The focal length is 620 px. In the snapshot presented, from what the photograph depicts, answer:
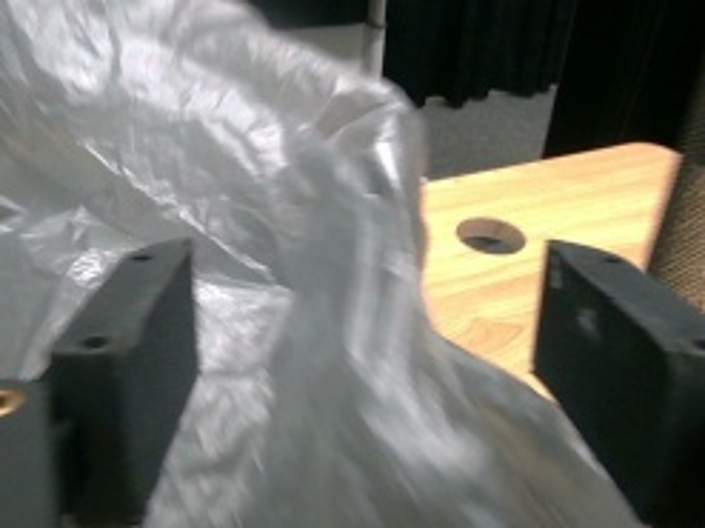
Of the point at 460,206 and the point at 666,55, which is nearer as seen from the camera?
the point at 460,206

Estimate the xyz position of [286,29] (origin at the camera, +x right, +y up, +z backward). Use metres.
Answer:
(-0.195, 0.687, -1.795)

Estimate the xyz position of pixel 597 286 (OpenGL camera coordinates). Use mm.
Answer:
(34, -3, -89)

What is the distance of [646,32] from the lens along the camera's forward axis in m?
1.280

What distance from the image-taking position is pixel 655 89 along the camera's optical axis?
1.360 meters

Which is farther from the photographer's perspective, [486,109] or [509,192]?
[486,109]

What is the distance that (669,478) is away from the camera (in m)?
0.076

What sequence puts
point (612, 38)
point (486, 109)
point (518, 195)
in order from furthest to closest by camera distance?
point (486, 109), point (612, 38), point (518, 195)

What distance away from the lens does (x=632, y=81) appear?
53.02 inches

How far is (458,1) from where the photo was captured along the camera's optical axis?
6.946 feet

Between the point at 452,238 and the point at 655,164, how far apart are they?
244mm

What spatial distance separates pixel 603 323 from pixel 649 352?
0.034ft

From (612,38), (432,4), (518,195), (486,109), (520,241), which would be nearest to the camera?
(520,241)

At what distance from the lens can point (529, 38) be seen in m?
2.335

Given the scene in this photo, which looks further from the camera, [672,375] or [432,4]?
[432,4]

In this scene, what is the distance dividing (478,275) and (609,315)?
0.332 m

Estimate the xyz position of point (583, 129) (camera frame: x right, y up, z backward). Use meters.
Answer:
(0.516, 0.303, -1.427)

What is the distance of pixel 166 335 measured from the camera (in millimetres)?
86

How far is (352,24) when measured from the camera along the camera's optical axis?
184.5cm

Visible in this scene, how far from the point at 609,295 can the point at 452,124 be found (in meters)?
2.191

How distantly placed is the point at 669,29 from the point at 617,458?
1413mm

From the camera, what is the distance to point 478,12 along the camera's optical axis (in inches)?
84.79
